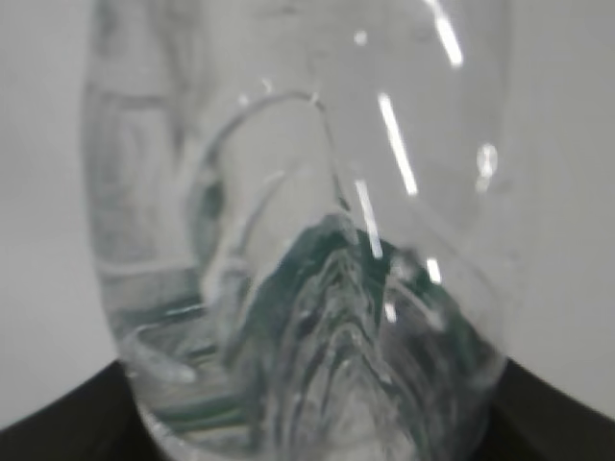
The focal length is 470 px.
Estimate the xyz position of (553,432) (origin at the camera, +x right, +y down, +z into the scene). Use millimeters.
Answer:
(32, 29, 64)

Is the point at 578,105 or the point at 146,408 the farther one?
the point at 578,105

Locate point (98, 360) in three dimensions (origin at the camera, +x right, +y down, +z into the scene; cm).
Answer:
(-16.0, 11.2, 36.0)

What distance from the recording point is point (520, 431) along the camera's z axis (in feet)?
0.210

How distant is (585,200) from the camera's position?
0.312 metres

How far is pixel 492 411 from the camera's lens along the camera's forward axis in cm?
7.1

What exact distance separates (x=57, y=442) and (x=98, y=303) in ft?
1.082

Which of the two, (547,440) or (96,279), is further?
(96,279)

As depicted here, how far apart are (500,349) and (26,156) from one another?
0.341 m

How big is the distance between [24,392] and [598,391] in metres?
0.365

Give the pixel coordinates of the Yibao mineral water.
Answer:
(307, 240)

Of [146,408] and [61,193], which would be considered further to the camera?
[61,193]

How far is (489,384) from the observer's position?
0.080 meters

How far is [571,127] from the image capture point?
320 millimetres

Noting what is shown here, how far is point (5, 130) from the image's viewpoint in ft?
0.964

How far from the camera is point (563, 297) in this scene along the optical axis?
1.028 feet

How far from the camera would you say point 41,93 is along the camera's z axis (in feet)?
1.063

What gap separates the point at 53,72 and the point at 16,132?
5.8cm
